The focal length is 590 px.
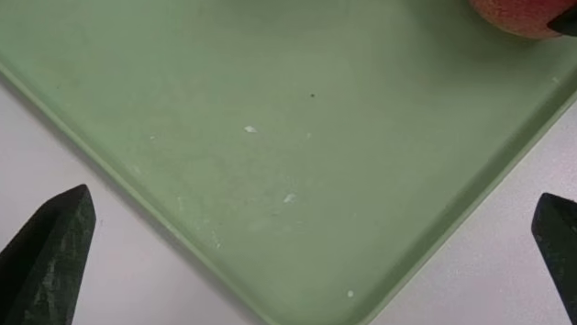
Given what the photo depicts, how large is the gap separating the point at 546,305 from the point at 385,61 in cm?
13.1

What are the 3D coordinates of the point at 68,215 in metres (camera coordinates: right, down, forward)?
(-0.040, 0.010, 0.106)

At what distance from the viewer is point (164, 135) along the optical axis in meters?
0.273

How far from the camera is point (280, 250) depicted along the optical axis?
265mm

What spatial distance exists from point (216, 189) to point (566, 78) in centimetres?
16.5

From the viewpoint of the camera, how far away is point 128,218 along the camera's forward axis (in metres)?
0.270

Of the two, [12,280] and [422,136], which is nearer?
[12,280]

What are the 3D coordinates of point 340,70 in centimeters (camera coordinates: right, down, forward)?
(2.3, -4.1, 27.6)

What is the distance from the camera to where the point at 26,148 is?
275 millimetres

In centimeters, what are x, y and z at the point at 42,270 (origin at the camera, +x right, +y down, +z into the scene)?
(-3.9, 1.7, 9.2)

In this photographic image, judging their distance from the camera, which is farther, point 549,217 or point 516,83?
point 516,83

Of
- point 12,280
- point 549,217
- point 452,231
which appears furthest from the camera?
point 452,231

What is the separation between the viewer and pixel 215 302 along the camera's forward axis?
26.5cm

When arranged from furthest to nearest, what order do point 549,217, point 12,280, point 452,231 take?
point 452,231, point 549,217, point 12,280

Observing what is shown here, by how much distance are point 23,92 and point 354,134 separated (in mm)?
152

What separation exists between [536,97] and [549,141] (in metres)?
0.021

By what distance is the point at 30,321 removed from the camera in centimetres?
8.4

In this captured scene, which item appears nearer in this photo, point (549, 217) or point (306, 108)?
point (549, 217)

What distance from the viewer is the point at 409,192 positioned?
26.8 centimetres

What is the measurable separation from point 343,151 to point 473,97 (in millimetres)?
63

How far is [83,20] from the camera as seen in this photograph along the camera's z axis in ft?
0.920

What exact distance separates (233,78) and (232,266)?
86mm

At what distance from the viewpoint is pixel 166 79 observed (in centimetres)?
27.6
